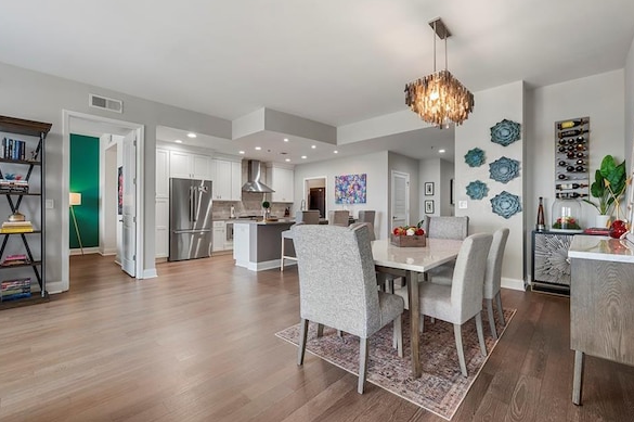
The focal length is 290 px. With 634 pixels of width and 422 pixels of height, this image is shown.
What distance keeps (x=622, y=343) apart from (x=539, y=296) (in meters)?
2.38

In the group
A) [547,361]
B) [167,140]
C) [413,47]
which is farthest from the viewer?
[167,140]

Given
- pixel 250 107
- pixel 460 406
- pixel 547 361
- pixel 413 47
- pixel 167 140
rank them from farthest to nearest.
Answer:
pixel 167 140 > pixel 250 107 > pixel 413 47 > pixel 547 361 > pixel 460 406

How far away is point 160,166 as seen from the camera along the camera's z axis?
6047 mm

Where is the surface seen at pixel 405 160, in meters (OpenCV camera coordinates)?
(2.29, -1.31, 7.52)

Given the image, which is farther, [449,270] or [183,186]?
[183,186]

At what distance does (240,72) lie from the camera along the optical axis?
356 cm

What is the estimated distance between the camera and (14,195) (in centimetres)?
342

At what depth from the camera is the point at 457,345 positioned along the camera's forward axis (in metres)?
1.85

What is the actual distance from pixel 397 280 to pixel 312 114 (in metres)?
3.20

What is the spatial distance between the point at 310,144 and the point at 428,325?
429 cm

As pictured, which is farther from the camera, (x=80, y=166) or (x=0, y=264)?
(x=80, y=166)

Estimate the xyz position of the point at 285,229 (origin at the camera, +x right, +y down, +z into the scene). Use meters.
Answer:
(-0.60, 0.35, 5.55)

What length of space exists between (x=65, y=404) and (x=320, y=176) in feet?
22.9

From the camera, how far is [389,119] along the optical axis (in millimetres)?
5201

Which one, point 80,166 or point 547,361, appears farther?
point 80,166

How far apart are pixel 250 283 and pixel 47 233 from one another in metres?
2.58

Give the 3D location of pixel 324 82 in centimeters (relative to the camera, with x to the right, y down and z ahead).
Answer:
(10, -168, 386)

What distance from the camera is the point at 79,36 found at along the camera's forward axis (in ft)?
9.24

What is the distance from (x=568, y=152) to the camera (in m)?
3.74

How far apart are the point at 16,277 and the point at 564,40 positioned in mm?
6482

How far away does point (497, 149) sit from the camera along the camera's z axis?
3897mm

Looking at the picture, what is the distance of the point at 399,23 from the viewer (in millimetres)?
2576
